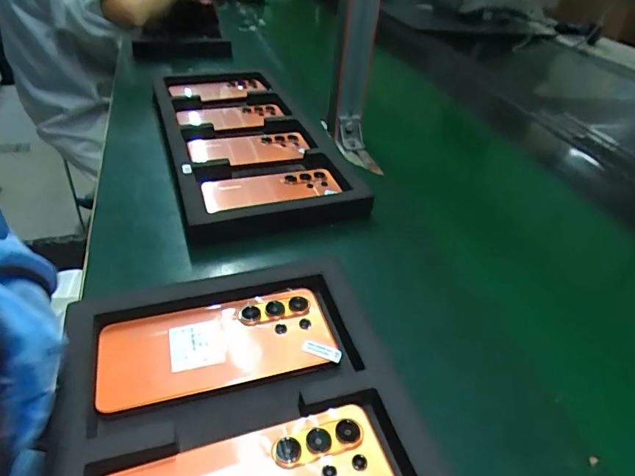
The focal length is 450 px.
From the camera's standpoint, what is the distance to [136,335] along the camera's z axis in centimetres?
34.3

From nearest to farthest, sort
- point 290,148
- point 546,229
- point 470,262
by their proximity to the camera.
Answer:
point 290,148 → point 546,229 → point 470,262

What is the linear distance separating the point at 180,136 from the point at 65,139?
0.603 meters

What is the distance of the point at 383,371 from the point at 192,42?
37.46 inches

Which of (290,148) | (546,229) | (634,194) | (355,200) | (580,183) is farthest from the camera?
(546,229)

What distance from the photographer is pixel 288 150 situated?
25.41 inches

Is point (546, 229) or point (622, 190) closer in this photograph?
point (622, 190)

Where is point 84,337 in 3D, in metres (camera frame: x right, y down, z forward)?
(-0.167, 0.071, 0.323)

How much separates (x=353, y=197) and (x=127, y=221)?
26.8 cm

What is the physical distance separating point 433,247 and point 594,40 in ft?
2.891

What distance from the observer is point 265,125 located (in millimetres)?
694

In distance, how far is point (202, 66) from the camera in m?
1.024

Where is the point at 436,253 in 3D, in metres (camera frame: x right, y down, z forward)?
(0.348, 0.044, 1.324)

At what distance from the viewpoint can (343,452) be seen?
283mm

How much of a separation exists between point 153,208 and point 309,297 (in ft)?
0.865

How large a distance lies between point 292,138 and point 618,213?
29.01 inches

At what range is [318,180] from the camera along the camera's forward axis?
23.40 inches

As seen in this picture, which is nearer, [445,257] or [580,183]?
[580,183]

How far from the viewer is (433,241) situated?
51.41 inches

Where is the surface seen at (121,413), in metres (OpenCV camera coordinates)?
(-0.128, 0.115, 0.295)

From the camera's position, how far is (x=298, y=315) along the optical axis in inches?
14.43

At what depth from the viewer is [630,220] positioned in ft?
3.124

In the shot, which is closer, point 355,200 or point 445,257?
point 355,200
